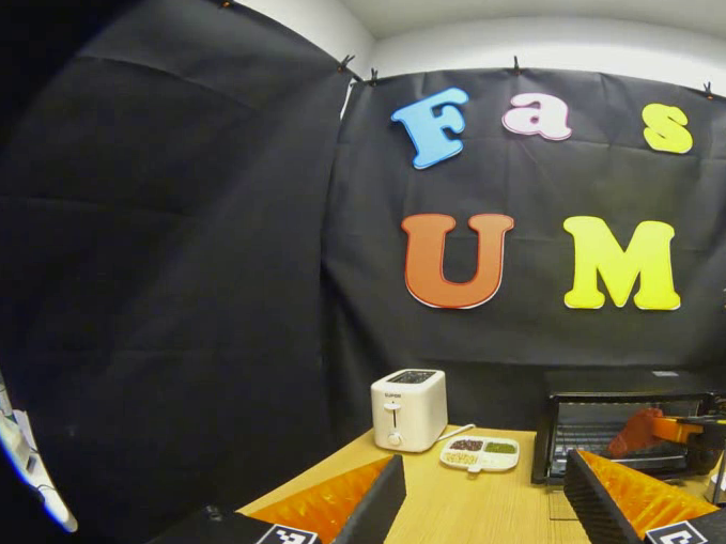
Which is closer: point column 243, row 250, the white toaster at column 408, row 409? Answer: the white toaster at column 408, row 409
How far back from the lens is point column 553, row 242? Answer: about 0.788 meters
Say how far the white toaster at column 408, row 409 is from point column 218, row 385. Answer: about 0.428 meters
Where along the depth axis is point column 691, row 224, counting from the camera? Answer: about 0.608 meters
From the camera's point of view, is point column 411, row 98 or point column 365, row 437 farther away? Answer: point column 411, row 98
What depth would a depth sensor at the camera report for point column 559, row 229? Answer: about 0.789 meters
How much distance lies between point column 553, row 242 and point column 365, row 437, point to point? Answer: about 0.721 meters
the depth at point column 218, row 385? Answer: about 0.682 meters
